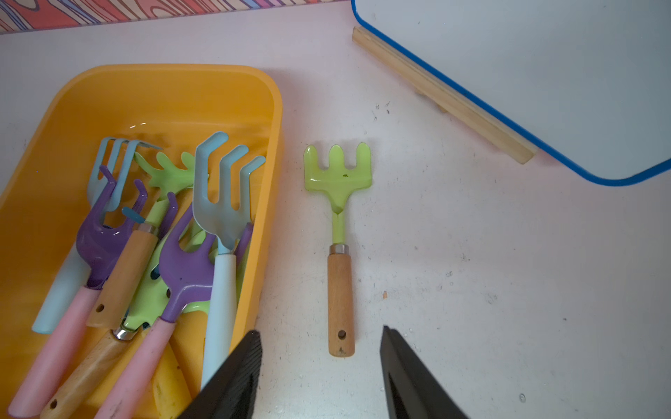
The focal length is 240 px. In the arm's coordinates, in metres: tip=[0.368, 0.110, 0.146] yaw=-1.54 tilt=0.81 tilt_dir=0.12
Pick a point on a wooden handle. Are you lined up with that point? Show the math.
Wooden handle: pixel (341, 306)
Going straight down, the gripper lands at: (337, 320)
Gap right in the image ~ 0.003 m
Gap up in the image ~ 0.010 m
Image right, in the arm's axes = (cos(yaw), sin(yaw)) = (cos(-1.54), sin(-1.54)) = (0.031, -1.000)
Image up, in the arm's axes = (-sin(yaw), cos(yaw)) = (1.000, 0.031)
Move = gap right * image right + gap up * image up = 0.003 * (0.031, -1.000) + 0.010 * (1.000, 0.031) = (0.010, -0.003) m
Goal = tip + move = (0.368, 0.110) + (0.010, -0.003) = (0.378, 0.107) m
Distance to move = sqrt(0.010**2 + (-0.003)**2) = 0.010 m
Lined up (within 0.02 m)? 0.010 < 0.02, so yes
